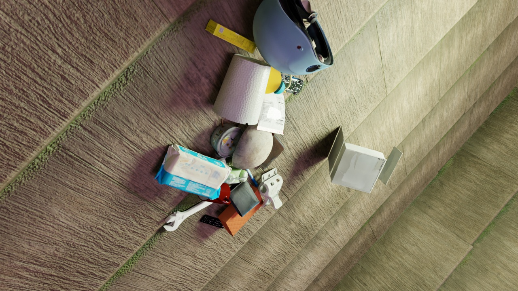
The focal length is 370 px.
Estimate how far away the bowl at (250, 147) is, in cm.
117.7
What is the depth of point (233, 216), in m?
1.348
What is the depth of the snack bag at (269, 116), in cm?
115.9
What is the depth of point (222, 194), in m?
1.163
